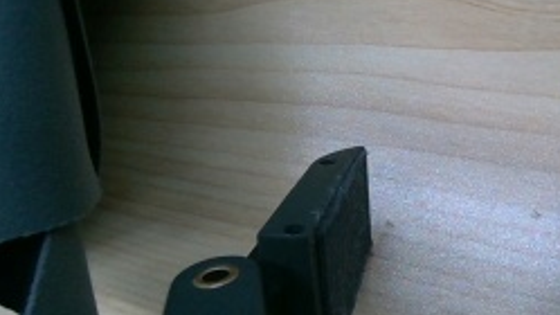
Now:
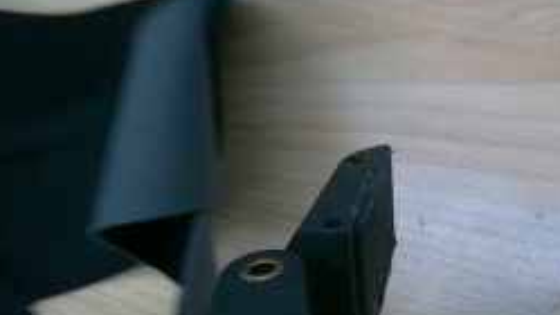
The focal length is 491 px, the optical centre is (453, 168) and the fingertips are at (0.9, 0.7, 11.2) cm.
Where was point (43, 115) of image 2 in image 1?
out of view
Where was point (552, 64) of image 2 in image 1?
[546, 27]
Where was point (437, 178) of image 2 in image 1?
[408, 168]
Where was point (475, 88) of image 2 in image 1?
[454, 54]
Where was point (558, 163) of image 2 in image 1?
[558, 150]
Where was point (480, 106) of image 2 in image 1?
[461, 77]
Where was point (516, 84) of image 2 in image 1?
[504, 51]
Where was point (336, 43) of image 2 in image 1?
out of view
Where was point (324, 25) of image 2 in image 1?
out of view
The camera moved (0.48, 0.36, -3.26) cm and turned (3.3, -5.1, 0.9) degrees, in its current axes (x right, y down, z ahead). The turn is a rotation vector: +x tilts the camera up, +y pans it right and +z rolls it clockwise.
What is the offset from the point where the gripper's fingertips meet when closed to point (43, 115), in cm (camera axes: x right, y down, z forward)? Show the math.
In image 1: out of view, so can't triangulate
Estimated depth ≈ 18.4 cm
Right of the camera = (x - centre x) * depth / focal length = (43 - 453) * 18.4 / 491 = -15.4 cm
Down from the camera = (y - centre y) * depth / focal length = (115 - 168) * 18.4 / 491 = -2.0 cm
Offset = (right, down, depth) - fingertips = (-15.4, -2.0, 18.4) - (0.9, 0.7, 11.2) = (-16.3, -2.7, 7.2) cm
If I closed now, would that point be between the fingertips? no
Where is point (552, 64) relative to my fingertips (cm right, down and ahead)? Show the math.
In image 1: (546, 27)
Lens distortion: small
With the camera's turn undone = (546, 27) rotated by (-3.3, 5.1, -0.9) degrees = (588, 53)
Parallax in x = 588 - 552 = 36 px
Pixels from centre = 588 - 453 = 135 px
Depth = (focal length * move right - pixels from centre * move ahead) / parallax = (491 * 0.48 - 135 * (-3.26)) / 36 = (235.68 - (-440.1)) / 36 = 675.78 / 36 = 18.8 cm
Right of the camera = (x - centre x) * depth / focal length = (552 - 453) * 18.8 / 491 = 3.8 cm
Down from the camera = (y - centre y) * depth / focal length = (64 - 168) * 18.8 / 491 = -4.0 cm
Offset = (right, down, depth) - fingertips = (3.8, -4.0, 18.8) - (0.9, 0.7, 11.2) = (2.9, -4.7, 7.6) cm
If I closed now, would that point be between the fingertips? no
